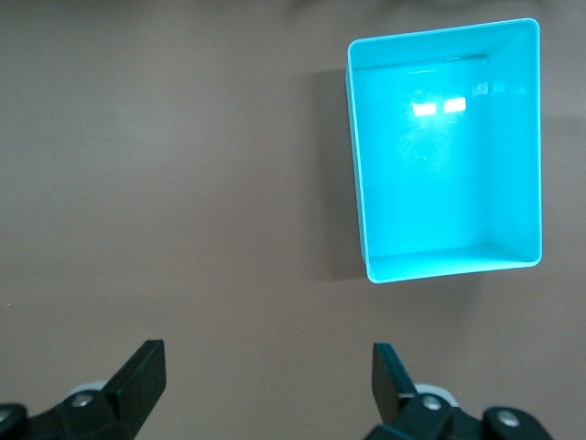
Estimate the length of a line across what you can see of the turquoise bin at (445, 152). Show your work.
Actual size ~ 31.8 cm
Edges: (440, 29), (463, 272)
Size in the image = sqrt((463 - 440)**2 + (272 - 29)**2) = 244 px
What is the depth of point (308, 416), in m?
0.634
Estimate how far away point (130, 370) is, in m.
0.123
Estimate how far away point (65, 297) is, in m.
0.606
